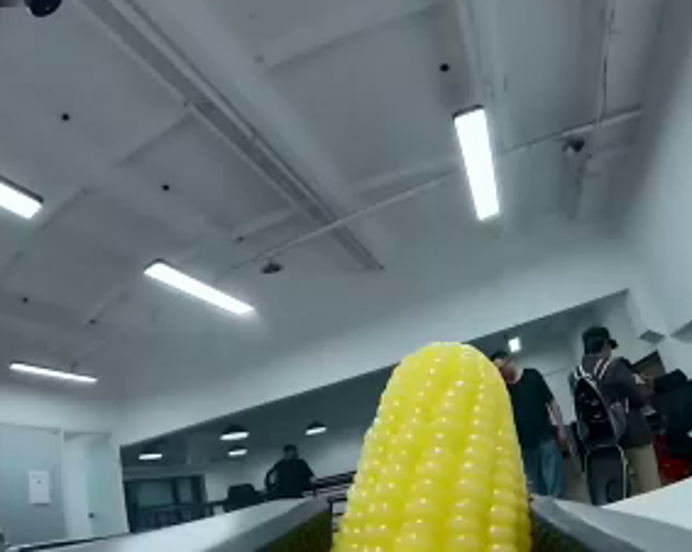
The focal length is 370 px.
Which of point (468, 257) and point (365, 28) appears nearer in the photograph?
point (365, 28)

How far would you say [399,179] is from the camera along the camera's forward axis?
3.452 meters

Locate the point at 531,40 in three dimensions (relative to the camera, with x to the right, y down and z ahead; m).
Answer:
(1.190, -1.672, 2.138)

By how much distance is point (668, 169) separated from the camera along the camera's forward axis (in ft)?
7.254

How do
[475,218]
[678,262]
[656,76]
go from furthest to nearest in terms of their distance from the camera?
[475,218], [678,262], [656,76]

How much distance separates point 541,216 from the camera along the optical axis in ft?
13.236

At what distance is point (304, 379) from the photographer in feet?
15.003

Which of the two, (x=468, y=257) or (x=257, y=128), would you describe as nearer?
(x=257, y=128)

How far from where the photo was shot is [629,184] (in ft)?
9.562

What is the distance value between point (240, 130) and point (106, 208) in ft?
5.255

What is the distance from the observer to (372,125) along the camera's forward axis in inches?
113.78

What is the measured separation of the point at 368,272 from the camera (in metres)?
4.741

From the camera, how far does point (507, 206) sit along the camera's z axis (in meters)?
3.806

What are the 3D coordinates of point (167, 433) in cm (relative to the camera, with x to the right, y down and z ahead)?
(-280.4, 231.3, 527.1)

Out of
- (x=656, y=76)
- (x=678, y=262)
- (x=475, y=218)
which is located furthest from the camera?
(x=475, y=218)

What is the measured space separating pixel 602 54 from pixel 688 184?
1.164m

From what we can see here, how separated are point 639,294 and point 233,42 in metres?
4.295

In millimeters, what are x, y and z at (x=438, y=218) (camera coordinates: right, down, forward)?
(1024, -661, 4054)

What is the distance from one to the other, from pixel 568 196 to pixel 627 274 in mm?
1115

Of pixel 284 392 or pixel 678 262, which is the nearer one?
pixel 678 262

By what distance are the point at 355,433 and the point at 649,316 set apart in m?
4.702

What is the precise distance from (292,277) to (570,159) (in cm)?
347.6

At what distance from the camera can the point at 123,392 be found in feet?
19.351
